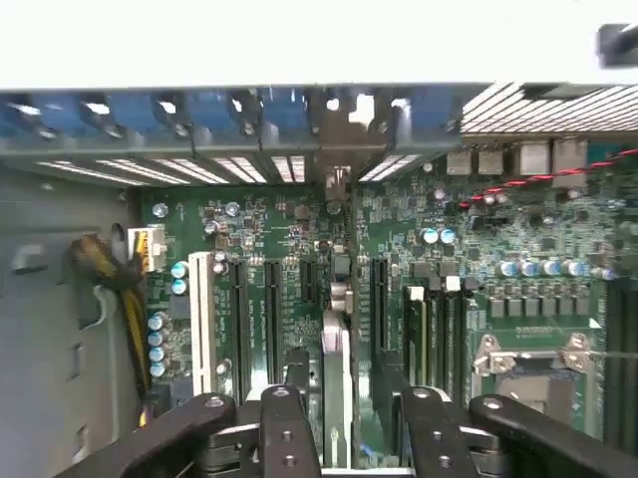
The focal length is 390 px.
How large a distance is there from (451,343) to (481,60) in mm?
189

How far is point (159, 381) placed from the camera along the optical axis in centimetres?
23.0

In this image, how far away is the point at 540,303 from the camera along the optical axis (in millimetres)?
233

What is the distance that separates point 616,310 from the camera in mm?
238

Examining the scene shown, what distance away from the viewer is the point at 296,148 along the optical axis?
0.123m

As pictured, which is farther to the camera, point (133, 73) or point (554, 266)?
point (554, 266)

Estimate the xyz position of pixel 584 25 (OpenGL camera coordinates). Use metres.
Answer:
(0.055, 0.045, -0.081)

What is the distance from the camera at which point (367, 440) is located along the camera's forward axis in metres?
0.235

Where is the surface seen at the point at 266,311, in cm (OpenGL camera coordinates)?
(-3.0, -4.0, -23.2)

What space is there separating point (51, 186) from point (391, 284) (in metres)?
0.176

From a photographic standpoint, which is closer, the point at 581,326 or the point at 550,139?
the point at 550,139

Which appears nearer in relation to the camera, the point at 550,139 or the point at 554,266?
the point at 550,139

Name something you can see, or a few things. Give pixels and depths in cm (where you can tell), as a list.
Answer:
- motherboard (498, 234): 23.4 cm
- gpu (336, 373)

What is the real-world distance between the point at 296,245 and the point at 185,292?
0.228 feet

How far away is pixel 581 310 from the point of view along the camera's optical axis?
0.770ft

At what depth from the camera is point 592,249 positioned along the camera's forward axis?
236 mm

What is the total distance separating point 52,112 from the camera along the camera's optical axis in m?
0.109
